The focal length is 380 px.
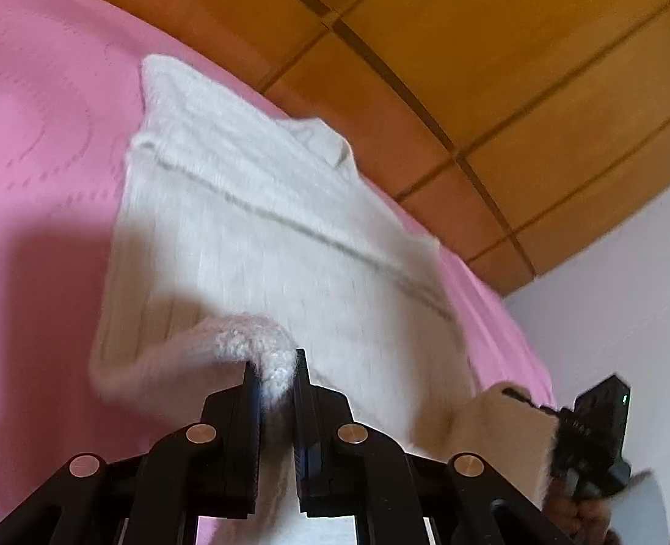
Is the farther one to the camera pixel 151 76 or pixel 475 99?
pixel 475 99

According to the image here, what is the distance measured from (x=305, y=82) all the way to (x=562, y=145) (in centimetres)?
63.7

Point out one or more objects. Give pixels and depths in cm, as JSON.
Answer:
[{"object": "cream knit sweater", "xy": [276, 240], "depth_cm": 29.0}]

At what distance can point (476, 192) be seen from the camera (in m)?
0.85

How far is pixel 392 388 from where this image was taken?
1.036ft

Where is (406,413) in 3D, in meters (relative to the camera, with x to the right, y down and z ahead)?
(0.066, 0.123, 0.314)

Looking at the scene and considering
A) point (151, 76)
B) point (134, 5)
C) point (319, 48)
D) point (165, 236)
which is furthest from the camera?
point (319, 48)

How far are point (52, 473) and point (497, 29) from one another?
2.524ft

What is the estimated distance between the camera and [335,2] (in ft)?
1.51

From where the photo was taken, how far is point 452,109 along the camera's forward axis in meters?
0.65

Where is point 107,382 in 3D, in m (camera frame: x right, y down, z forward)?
(-0.094, 0.047, 0.134)

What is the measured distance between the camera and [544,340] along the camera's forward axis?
1.18 meters

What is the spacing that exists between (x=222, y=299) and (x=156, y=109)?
6.51 inches

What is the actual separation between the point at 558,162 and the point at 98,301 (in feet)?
3.25

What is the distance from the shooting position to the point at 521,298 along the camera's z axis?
1303mm

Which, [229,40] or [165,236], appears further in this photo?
[229,40]

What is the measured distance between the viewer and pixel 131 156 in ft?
0.70

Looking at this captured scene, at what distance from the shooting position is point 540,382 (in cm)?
95.8
